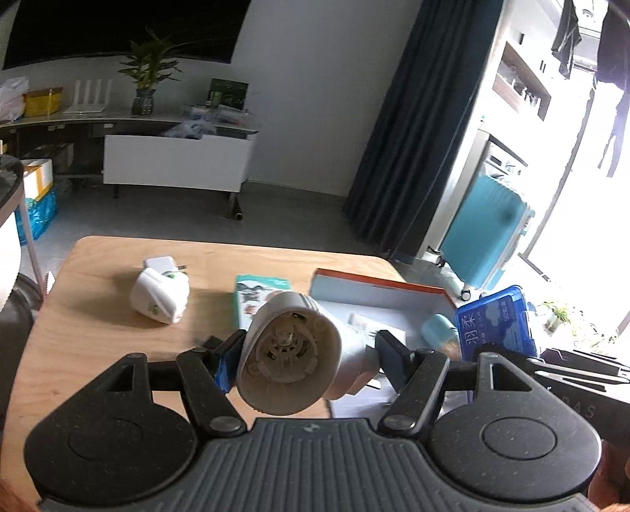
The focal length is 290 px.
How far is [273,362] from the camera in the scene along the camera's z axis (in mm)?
121

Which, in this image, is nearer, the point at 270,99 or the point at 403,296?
the point at 403,296

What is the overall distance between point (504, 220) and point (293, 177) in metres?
1.168

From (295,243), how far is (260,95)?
0.791m

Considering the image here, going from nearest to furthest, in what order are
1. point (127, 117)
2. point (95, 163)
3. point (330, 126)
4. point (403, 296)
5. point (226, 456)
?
point (226, 456) < point (403, 296) < point (127, 117) < point (95, 163) < point (330, 126)

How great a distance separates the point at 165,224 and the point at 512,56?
2.669 meters

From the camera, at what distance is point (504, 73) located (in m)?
1.568

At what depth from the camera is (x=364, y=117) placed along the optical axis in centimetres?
149.8

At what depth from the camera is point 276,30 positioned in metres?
1.083

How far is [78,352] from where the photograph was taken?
217 millimetres

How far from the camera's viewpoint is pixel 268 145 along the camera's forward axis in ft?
4.873

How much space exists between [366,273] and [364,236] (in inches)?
41.47

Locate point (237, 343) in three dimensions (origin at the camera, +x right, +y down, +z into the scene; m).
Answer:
(-0.033, 0.030, 0.120)

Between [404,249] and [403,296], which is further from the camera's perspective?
[404,249]

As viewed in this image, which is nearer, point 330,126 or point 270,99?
point 270,99

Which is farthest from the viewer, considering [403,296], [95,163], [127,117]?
[95,163]

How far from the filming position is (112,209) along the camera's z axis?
108.9 cm

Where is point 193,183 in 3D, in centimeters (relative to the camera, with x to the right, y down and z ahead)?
(-47.7, -35.0, 105.8)

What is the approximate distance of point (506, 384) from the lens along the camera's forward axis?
0.076 meters

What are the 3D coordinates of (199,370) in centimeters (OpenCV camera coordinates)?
(-3.7, 3.1, 8.5)

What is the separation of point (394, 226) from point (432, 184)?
11.82 inches

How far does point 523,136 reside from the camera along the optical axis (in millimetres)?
2053

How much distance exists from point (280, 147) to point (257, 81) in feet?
1.308
